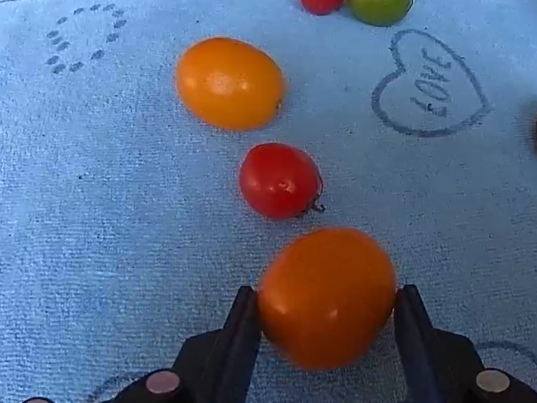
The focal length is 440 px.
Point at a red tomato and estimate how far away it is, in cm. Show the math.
Position in the image: (282, 186)
Opposite edges: (241, 164), (316, 198)
Size in pixels = √((316 - 241)² + (198 - 164)²) = 82 px
True size ≈ 2.7 cm
Distance = focal length · true size / size in pixels = 440 · 2.7 / 82 = 14.5 cm
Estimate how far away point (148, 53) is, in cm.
20.0
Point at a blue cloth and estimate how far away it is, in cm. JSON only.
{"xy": [18, 218], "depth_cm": 13.9}
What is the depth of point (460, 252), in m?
0.152
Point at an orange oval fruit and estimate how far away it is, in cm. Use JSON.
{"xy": [325, 295], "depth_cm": 10.5}
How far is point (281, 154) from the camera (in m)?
0.145
